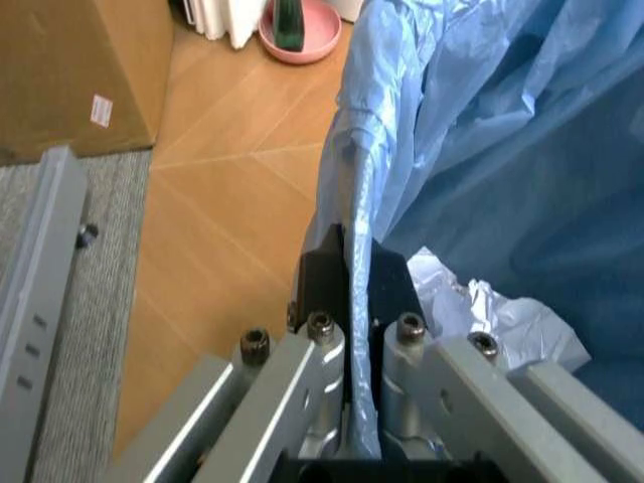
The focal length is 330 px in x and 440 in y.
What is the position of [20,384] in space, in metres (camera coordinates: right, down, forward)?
(-0.350, 0.124, 0.379)

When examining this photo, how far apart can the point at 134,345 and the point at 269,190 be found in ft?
0.958

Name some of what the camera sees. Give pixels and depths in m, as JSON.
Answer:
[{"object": "bag", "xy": [484, 150], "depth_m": 0.188}]

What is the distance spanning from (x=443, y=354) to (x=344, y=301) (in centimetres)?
3.4

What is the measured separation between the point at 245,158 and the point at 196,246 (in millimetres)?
171

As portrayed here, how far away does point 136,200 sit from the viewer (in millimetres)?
593

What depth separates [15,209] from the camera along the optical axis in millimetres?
574

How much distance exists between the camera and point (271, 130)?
0.686m

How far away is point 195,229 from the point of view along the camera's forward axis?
568 millimetres

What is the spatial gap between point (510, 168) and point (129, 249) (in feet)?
1.849

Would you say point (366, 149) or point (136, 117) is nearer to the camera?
point (366, 149)

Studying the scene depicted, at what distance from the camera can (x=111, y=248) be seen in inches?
21.59

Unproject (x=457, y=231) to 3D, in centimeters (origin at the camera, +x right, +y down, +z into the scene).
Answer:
(10.0, -0.6, 23.4)

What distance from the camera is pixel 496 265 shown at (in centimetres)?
23.9

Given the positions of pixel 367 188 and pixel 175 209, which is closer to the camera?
pixel 367 188

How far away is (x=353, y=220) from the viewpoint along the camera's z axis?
9.8 centimetres

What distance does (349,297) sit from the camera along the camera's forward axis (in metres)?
0.102

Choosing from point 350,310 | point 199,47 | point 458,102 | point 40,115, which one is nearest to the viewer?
point 350,310
